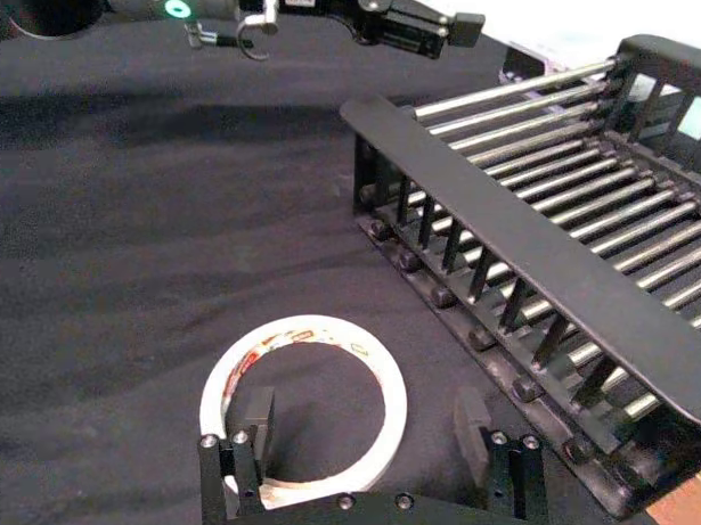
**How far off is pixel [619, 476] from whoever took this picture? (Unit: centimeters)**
Estimated at 17.2cm.

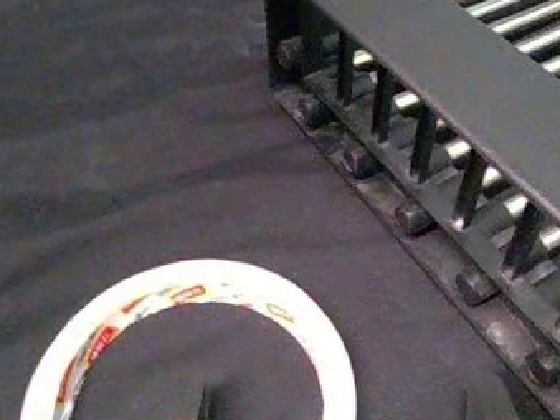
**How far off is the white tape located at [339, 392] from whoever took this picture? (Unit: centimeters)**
Estimated at 18.1cm.

